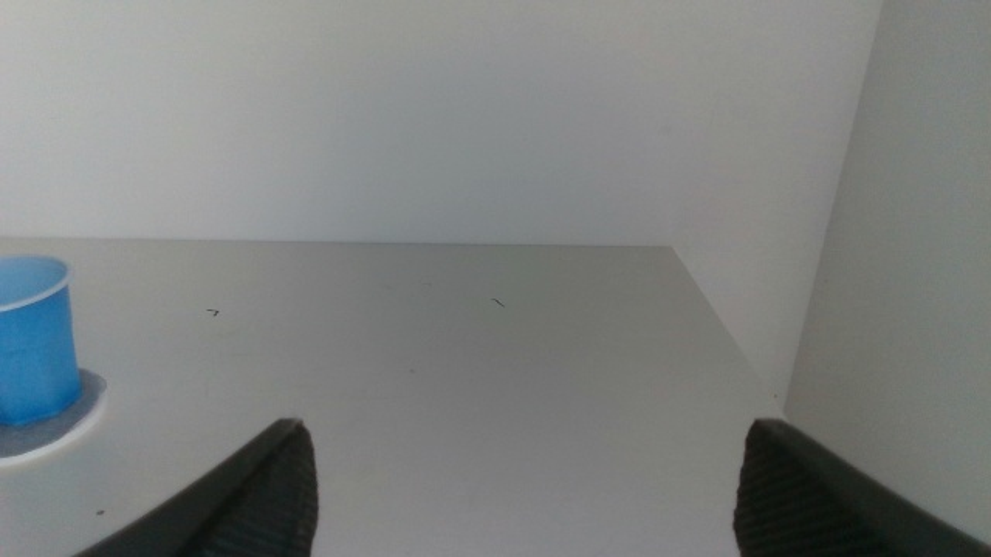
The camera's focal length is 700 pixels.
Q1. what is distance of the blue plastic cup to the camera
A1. ~0.388 metres.

